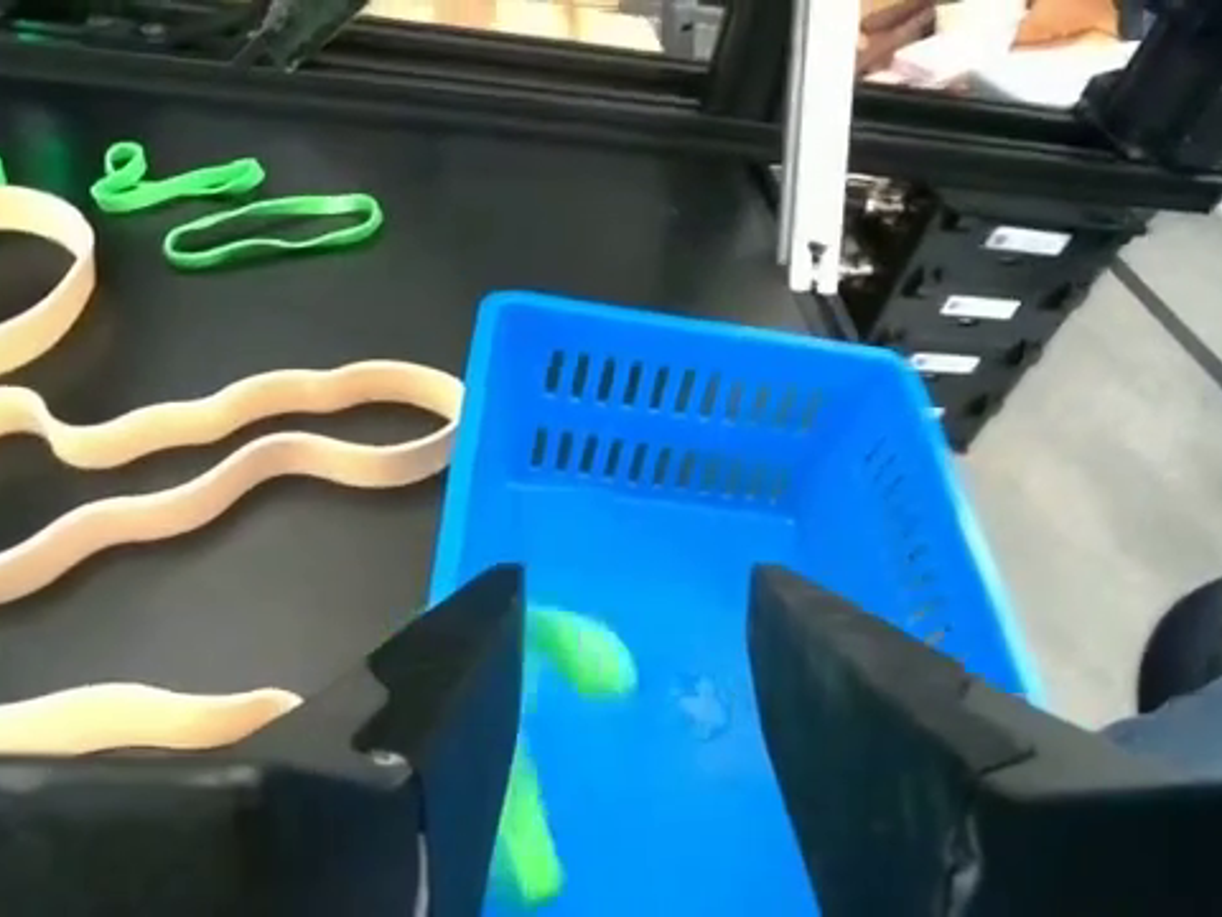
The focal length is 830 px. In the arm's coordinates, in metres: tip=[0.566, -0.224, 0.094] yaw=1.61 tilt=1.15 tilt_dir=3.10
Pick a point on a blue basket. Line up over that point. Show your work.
Blue basket: at (686, 449)
Spot straight below the gripper: (521, 858)
Gap right in the picture ≈ 0.038 m
Gap up in the picture ≈ 0.099 m
Picture right, in the arm's axes = (cos(yaw), sin(yaw)) = (cos(1.61), sin(1.61)) = (-0.039, 0.999)
Picture up, in the arm's axes = (-sin(yaw), cos(yaw)) = (-0.999, -0.039)
Move = gap right · picture right + gap up · picture up = 0.038 · (-0.039, 0.999) + 0.099 · (-0.999, -0.039) = (-0.100, 0.034) m
Target = tip + move = (0.566, -0.224) + (-0.100, 0.034) = (0.466, -0.190) m
Distance to move = √((-0.100)² + 0.034²) = 0.106 m
Lined up to begin with (within 0.02 m)? 0.106 ≥ 0.02, so no
